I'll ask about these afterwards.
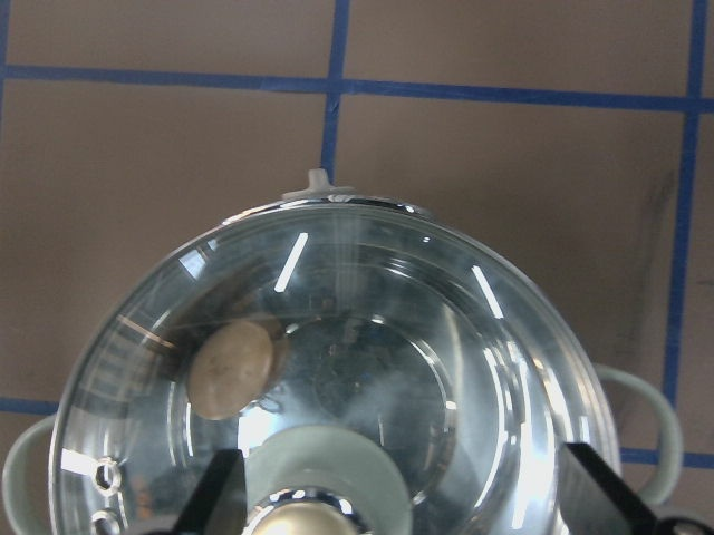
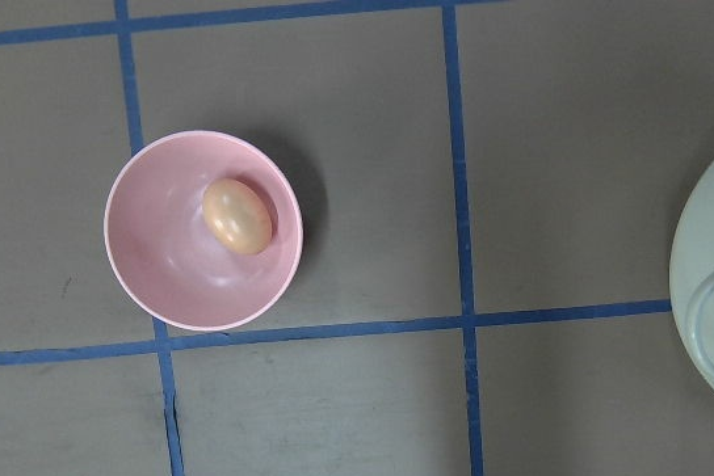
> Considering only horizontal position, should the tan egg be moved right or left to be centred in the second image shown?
Right
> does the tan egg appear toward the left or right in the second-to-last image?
Left
